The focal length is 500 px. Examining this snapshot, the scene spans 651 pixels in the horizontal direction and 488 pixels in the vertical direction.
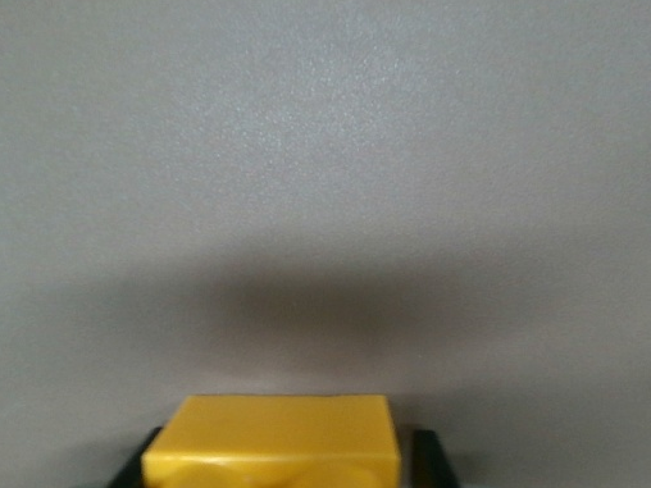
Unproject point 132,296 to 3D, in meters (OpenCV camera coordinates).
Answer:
(-0.057, 0.016, 0.147)

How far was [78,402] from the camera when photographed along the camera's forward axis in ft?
0.491

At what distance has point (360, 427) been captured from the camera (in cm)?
13.0

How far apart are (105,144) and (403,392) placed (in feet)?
0.373

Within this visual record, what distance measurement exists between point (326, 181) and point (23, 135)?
0.088 meters

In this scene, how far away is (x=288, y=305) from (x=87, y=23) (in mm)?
97

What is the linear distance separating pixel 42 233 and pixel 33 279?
0.014 metres

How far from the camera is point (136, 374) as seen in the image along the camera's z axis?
0.488 ft

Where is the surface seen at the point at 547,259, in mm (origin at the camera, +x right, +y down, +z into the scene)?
(65, 5, 145)

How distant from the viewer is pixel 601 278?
146mm

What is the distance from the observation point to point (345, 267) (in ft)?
0.478

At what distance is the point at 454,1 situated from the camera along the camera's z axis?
0.139 metres

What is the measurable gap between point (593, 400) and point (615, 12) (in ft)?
0.371

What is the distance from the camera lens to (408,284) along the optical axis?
0.480 ft

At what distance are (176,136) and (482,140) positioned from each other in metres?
0.087

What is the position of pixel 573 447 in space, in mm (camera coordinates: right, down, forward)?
(77, 63, 151)

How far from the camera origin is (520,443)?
5.93 inches

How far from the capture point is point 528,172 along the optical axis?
14.3cm
